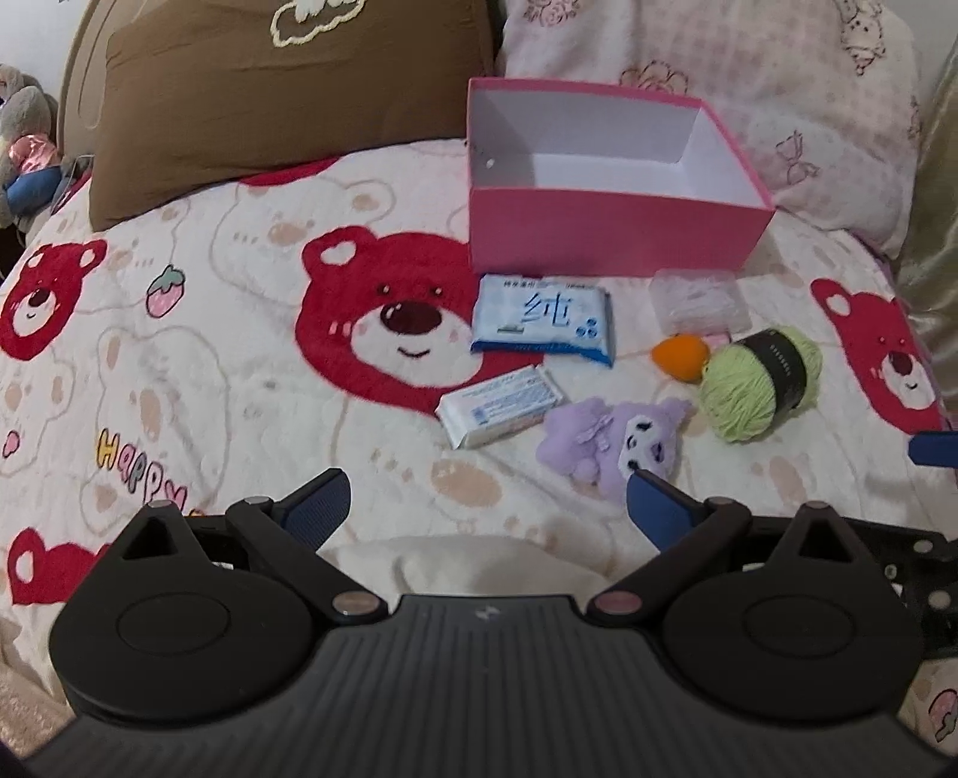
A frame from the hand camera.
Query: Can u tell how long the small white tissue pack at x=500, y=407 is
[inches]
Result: 3.7 in
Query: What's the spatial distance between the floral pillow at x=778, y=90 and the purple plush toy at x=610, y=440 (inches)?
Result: 20.1 in
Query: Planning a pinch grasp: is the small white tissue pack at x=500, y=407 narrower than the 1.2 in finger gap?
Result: no
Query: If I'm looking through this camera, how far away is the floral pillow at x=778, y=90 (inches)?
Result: 15.6 in
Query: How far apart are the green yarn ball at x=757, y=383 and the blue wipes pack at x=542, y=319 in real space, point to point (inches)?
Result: 7.3 in
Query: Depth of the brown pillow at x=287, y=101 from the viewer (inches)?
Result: 17.6 in
